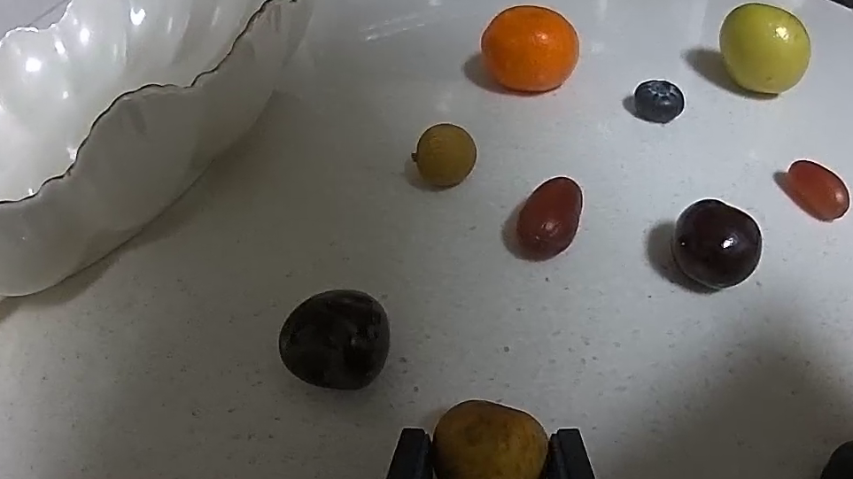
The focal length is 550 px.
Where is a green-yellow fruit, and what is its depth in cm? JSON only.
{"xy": [763, 48], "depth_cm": 21.0}
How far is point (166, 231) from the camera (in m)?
0.187
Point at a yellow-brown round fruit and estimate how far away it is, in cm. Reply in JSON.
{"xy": [490, 458], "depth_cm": 10.9}
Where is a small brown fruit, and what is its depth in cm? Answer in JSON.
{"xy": [447, 154], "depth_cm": 18.3}
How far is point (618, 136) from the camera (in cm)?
21.3
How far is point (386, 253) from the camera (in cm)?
17.5
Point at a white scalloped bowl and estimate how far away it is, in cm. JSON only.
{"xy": [51, 182], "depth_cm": 11.5}
